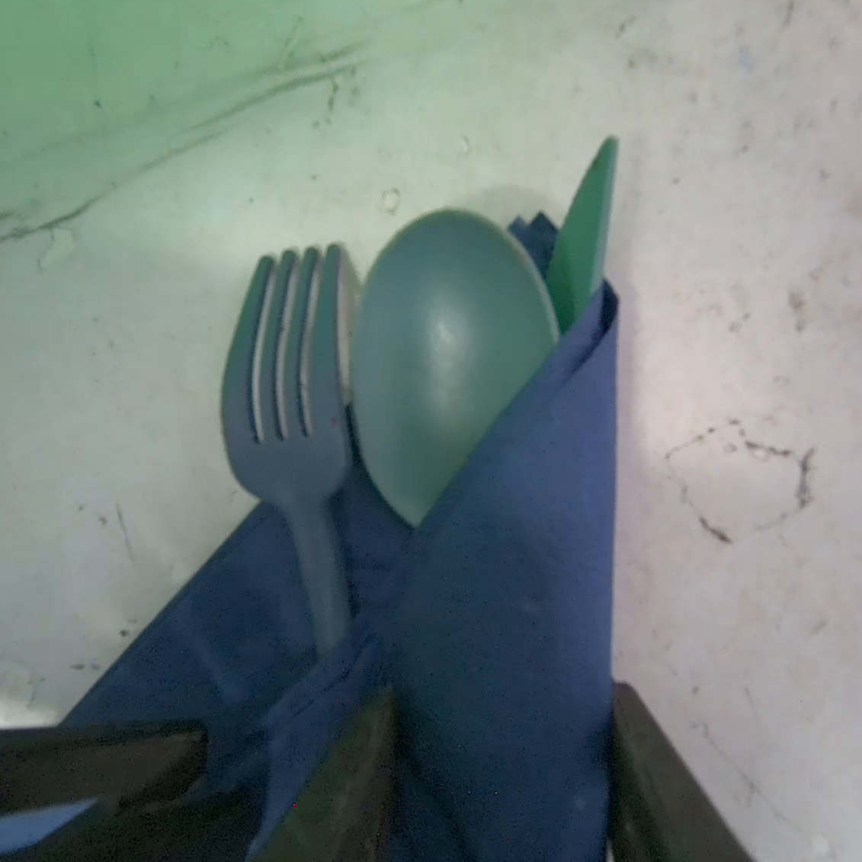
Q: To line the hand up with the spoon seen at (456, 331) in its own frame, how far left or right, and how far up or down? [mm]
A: 4 millimeters to the left and 62 millimeters up
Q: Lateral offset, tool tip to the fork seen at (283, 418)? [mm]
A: 36 millimeters to the left
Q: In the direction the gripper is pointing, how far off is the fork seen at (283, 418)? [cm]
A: 2.2 centimeters
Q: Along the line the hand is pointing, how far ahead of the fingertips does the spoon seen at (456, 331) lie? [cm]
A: 1.9 centimeters
